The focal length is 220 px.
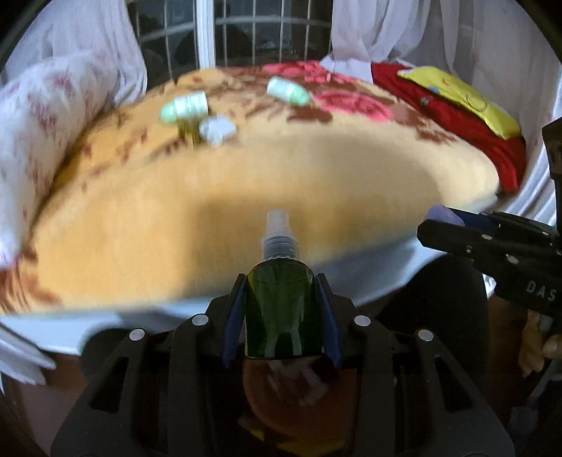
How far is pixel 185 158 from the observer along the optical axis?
0.750 feet

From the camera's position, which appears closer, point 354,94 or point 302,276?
point 302,276

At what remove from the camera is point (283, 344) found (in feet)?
0.276

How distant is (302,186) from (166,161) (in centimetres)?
16.9

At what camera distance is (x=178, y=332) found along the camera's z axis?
6.5cm

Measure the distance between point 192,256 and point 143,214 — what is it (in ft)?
0.215

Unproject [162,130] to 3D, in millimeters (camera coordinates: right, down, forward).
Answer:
(-209, -169, 306)

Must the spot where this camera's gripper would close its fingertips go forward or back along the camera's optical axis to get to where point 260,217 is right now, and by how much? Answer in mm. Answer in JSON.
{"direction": "forward", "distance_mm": 41}

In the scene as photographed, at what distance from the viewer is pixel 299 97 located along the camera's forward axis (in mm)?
371

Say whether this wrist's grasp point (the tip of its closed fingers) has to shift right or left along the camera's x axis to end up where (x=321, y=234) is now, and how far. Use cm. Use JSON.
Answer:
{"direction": "right", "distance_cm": 3.2}

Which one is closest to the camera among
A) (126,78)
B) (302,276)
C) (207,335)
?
(207,335)

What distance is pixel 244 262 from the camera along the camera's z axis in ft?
0.546

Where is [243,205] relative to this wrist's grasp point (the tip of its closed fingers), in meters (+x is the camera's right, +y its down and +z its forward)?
(-0.032, -0.053, 0.045)

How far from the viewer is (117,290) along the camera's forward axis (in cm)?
14.2

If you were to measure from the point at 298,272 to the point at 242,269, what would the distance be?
77 millimetres

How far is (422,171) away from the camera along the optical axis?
228 mm

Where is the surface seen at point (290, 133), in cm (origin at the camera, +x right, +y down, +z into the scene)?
(1.2, -15.0, 31.7)

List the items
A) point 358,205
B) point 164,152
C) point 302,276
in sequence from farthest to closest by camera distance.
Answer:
point 164,152 > point 358,205 > point 302,276

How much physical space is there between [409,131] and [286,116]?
23.6 cm

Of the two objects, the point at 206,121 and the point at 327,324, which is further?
the point at 206,121

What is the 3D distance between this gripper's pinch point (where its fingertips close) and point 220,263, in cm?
5.9

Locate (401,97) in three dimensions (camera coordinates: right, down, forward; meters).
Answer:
(0.380, -0.417, 0.521)

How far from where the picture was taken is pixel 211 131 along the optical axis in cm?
28.0

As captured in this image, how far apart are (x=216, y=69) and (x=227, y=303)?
70.9cm

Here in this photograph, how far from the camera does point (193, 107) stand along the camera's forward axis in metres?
0.308

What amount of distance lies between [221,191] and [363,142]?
202mm

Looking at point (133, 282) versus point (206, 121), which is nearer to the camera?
point (133, 282)
